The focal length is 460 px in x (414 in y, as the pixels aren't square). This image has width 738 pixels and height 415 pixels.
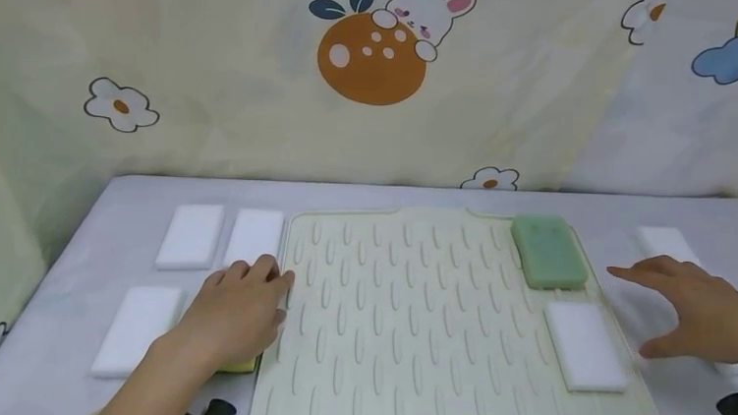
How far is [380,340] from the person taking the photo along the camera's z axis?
0.524 metres

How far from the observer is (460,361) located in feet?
1.677

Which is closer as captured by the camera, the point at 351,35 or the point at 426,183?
the point at 351,35

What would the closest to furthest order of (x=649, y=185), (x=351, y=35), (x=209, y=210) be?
(x=351, y=35), (x=209, y=210), (x=649, y=185)

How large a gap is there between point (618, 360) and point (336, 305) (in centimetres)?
31.6

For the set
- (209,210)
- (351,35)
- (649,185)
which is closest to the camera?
(351,35)

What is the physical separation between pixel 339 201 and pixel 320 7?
0.978ft

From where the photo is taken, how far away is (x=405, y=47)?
1.684ft

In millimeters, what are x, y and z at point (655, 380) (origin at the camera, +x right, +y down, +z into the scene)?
(304, 202, 497)

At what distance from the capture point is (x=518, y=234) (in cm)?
61.5

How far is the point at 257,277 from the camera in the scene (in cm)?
50.2

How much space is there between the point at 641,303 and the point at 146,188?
2.193ft

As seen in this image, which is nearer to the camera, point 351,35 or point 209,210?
point 351,35

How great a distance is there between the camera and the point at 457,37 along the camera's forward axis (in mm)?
486

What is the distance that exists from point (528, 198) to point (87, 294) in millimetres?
599

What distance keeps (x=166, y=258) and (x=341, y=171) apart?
260 mm

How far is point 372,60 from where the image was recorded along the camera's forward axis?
53.7 cm

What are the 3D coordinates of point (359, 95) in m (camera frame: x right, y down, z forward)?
(-0.011, -0.161, 0.576)

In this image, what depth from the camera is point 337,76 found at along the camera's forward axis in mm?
561

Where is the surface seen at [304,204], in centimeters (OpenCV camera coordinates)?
(-9.0, -0.7, 66.2)

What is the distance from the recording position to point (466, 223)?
0.649 metres

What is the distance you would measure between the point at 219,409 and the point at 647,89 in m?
0.639
